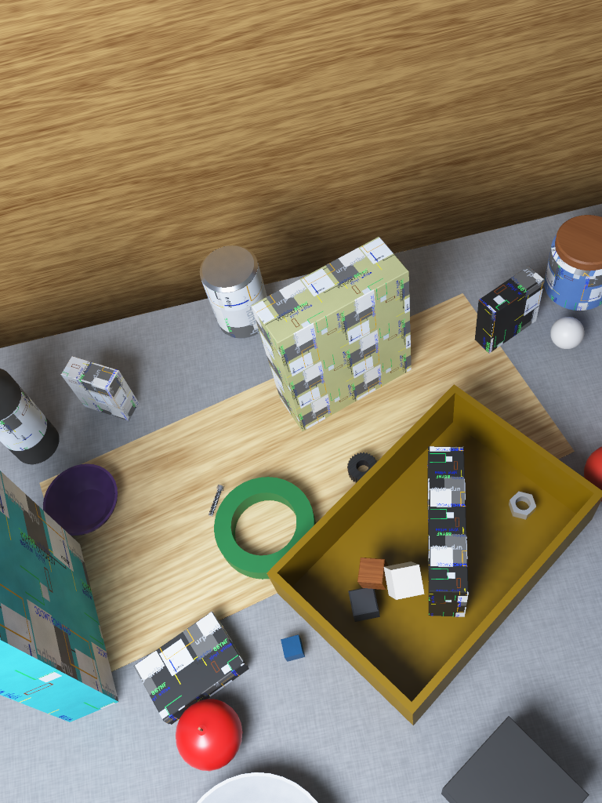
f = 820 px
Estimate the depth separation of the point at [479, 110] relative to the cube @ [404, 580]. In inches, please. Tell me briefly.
Roughly 15.8 inches farther from the camera.

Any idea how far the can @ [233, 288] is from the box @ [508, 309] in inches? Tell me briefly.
Roughly 13.1 inches in a straight line.

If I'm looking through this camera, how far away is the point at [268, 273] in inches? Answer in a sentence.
It's about 57.2 inches away.

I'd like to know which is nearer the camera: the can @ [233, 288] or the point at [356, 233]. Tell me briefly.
Should be the can @ [233, 288].

